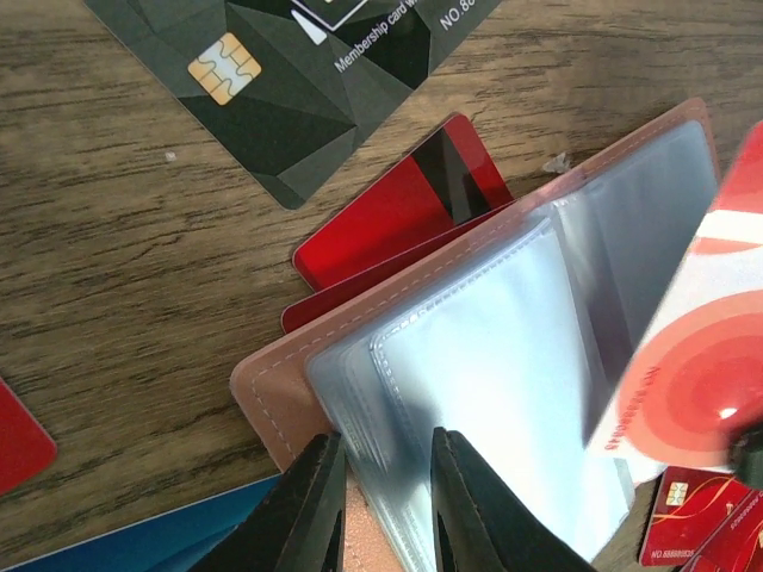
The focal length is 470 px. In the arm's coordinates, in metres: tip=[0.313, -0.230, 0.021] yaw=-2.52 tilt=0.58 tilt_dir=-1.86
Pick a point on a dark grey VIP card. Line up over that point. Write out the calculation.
Dark grey VIP card: pixel (290, 80)
Where the gripper would land: (389, 460)
Gap right in the picture ~ -0.015 m
Gap up in the picture ~ 0.076 m
Picture right, in the arm's axes = (cos(yaw), sin(yaw)) = (cos(-2.52), sin(-2.52)) = (-0.813, -0.582)
Picture up, in the arm's axes = (-sin(yaw), cos(yaw)) = (0.582, -0.813)
Move = gap right * picture right + gap up * picture up = -0.015 * (-0.813, -0.582) + 0.076 * (0.582, -0.813) = (0.056, -0.053) m
New position = tip + move = (0.313, -0.230) + (0.056, -0.053) = (0.369, -0.283) m
Distance to move = sqrt(0.056**2 + (-0.053)**2) = 0.077 m
Lined up before moving (within 0.02 m)? 0.077 >= 0.02, so no
